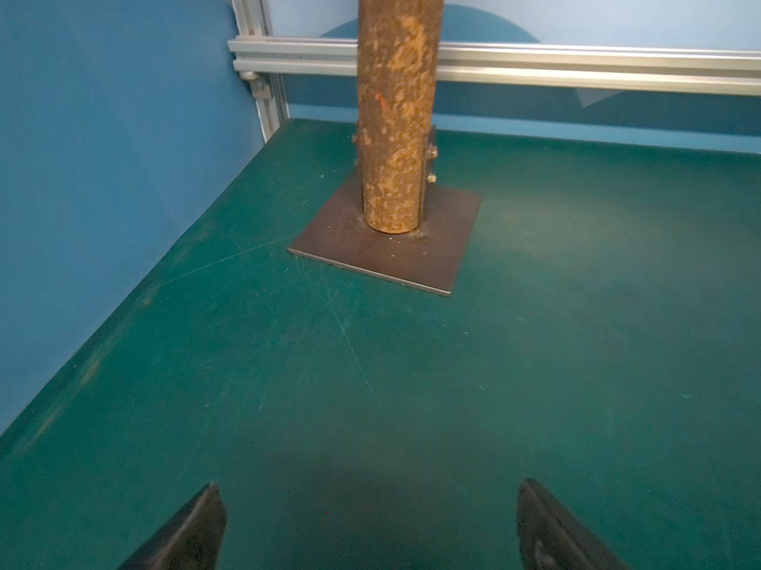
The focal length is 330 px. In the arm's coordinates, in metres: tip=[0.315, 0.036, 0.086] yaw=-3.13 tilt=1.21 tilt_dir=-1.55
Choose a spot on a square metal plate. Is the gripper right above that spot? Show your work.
Square metal plate: pixel (445, 244)
Spot straight below the gripper: (372, 541)
Gap right in the picture ~ 0.063 m
Gap up in the picture ~ 0.197 m
Picture right, in the arm's axes = (cos(yaw), sin(yaw)) = (cos(-3.13), sin(-3.13)) = (-1.000, -0.012)
Picture up, in the arm's axes = (-sin(yaw), cos(yaw)) = (0.012, -1.000)
Move = gap right * picture right + gap up * picture up = 0.063 * (-1.000, -0.012) + 0.197 * (0.012, -1.000) = (-0.061, -0.198) m
New position = tip + move = (0.315, 0.036) + (-0.061, -0.198) = (0.254, -0.162) m
Distance to move = sqrt((-0.061)**2 + (-0.198)**2) = 0.207 m
Lined up (within 0.02 m)? 0.207 >= 0.02, so no
